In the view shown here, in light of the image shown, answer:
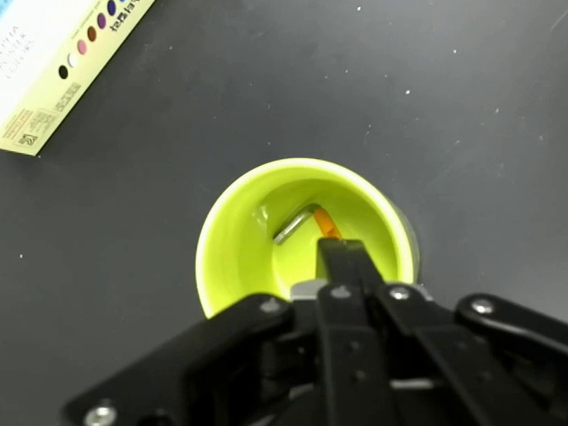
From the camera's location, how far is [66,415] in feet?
0.270

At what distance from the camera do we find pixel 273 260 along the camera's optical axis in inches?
11.12

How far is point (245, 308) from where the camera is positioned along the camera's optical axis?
118mm

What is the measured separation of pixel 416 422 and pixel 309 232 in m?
0.195

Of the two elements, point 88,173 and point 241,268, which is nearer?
point 241,268

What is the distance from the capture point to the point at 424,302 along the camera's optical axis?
0.127m

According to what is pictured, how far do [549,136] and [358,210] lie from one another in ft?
0.325

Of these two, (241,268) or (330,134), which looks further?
(330,134)

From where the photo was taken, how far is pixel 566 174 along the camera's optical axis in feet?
0.836

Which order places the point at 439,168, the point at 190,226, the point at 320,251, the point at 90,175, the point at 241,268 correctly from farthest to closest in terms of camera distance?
1. the point at 90,175
2. the point at 190,226
3. the point at 439,168
4. the point at 241,268
5. the point at 320,251

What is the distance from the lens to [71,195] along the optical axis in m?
0.339

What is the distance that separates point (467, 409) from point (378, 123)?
21.5 cm

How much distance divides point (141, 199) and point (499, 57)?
22.2cm

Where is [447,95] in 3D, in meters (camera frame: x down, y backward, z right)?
(-0.062, -0.272, 0.086)

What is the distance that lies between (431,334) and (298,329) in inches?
1.27

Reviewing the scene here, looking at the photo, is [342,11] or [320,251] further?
[342,11]

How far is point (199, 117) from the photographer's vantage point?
12.30 inches

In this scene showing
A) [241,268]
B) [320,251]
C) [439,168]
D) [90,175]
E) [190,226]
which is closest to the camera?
[320,251]

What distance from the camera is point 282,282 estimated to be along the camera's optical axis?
0.282 metres

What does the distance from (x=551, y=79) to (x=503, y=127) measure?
0.103 ft

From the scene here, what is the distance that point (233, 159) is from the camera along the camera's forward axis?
305 mm

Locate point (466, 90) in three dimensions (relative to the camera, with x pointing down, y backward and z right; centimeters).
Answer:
(-6.4, -26.9, 9.5)

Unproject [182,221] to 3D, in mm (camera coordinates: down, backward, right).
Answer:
(6, -314, -65)
